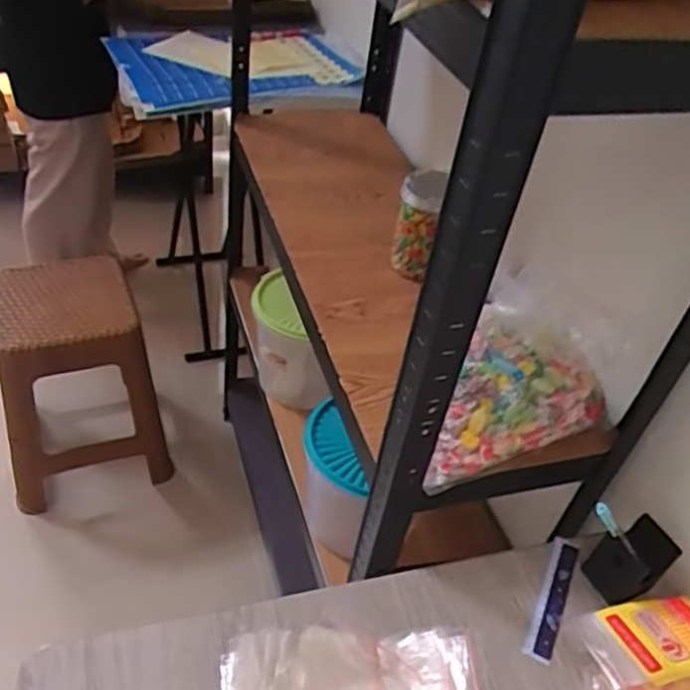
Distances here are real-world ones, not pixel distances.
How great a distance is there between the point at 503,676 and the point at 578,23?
1.885 ft

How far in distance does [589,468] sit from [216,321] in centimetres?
176.3

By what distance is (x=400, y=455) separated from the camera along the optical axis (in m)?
0.684

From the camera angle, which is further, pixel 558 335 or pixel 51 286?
pixel 51 286

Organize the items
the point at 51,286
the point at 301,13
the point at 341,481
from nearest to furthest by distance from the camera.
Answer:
the point at 341,481 < the point at 51,286 < the point at 301,13

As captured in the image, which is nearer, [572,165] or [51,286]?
[572,165]

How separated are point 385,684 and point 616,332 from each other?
404 mm

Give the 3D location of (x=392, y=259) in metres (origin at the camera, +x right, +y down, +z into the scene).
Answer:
(0.067, -0.122, 0.999)

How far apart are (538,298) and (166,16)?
1.026 meters

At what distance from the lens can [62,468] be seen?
1476 millimetres

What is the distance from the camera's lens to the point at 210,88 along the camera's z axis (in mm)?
1265

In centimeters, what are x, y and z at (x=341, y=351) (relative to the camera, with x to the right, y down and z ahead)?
(-0.5, 0.8, 85.6)

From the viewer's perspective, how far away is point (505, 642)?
69.5cm

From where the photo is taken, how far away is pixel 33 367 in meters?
1.286

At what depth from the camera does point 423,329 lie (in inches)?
23.11

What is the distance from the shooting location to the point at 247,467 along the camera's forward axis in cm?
177.8

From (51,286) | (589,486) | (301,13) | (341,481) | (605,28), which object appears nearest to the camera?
(605,28)

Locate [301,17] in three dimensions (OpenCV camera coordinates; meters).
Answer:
(-0.105, -0.781, 1.665)

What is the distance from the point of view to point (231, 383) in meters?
1.759

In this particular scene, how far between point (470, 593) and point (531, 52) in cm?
53.1

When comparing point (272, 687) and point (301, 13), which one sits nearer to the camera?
point (272, 687)

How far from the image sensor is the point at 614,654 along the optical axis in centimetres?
67.1

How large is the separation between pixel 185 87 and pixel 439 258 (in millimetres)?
893
